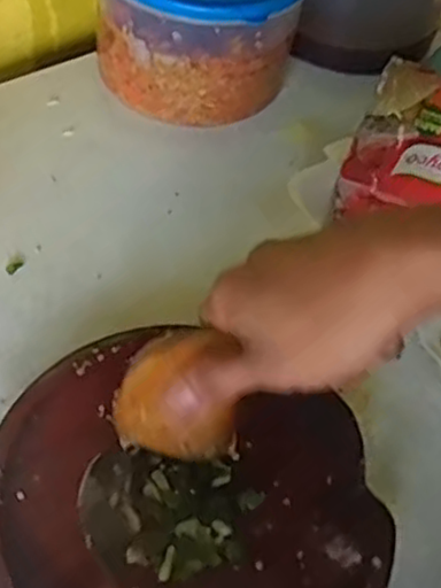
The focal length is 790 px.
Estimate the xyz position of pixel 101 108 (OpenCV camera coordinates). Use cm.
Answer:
(-8.7, -13.5, 57.9)

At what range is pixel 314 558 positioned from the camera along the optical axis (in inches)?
14.78

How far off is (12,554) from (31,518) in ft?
0.072

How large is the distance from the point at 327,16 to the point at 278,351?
372mm

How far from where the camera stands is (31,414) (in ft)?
1.291

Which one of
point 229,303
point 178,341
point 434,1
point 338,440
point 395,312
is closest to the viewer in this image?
point 395,312

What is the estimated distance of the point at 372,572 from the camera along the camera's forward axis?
0.363 metres

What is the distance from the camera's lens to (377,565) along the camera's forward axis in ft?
1.200

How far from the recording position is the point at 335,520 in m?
0.388

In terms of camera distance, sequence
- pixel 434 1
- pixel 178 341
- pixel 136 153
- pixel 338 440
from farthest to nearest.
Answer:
pixel 434 1 → pixel 136 153 → pixel 338 440 → pixel 178 341

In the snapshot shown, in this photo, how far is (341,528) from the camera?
1.264ft

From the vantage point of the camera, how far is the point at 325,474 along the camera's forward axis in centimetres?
40.4

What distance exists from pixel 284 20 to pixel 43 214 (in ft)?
0.688

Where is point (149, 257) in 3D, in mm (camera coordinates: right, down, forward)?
(-45, -23, 505)

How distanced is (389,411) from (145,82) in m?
0.281

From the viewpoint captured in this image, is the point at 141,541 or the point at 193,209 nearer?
the point at 141,541

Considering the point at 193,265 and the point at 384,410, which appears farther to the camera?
the point at 193,265

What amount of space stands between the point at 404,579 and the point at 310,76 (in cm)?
39.1

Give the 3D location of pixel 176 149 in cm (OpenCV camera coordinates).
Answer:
(-3.2, -10.2, 56.6)

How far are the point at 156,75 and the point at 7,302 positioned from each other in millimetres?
196

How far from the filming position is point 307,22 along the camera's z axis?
0.605 metres

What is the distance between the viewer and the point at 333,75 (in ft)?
2.076

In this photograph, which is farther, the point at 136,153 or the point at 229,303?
the point at 136,153
